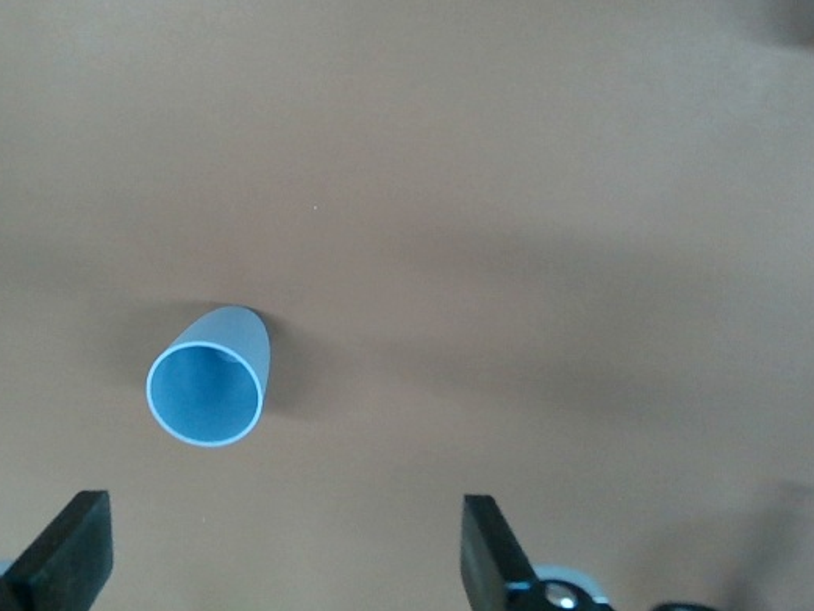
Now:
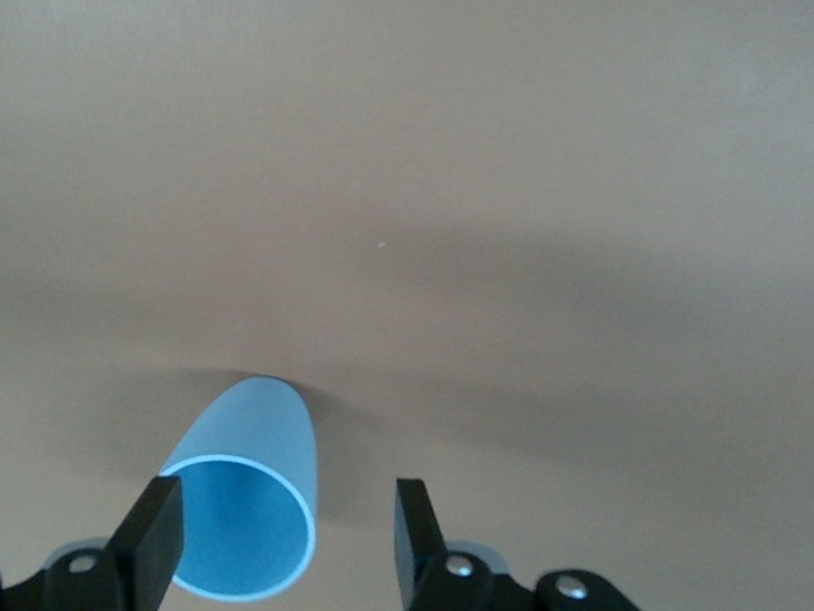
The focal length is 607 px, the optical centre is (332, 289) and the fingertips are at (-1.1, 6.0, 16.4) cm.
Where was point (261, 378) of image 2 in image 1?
[233, 307]
